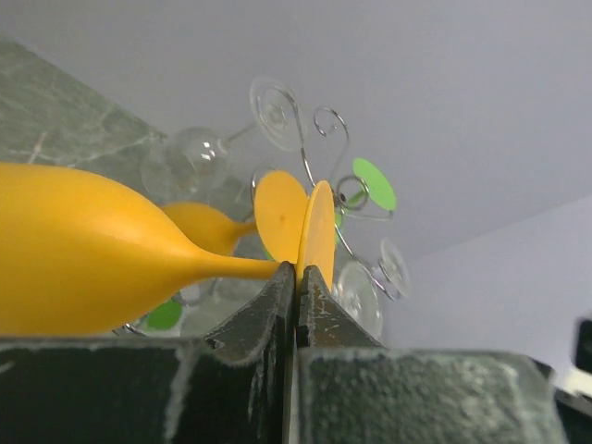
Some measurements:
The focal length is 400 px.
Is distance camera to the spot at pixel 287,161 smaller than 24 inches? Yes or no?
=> no
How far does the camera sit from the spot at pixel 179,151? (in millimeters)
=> Somewhere near 730 millimeters.
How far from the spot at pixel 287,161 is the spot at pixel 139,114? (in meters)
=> Looks like 0.273 meters.
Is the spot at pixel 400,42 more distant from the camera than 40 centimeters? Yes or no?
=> yes
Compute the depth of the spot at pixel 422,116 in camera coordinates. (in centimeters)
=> It's roughly 68.6 centimeters from the lens.
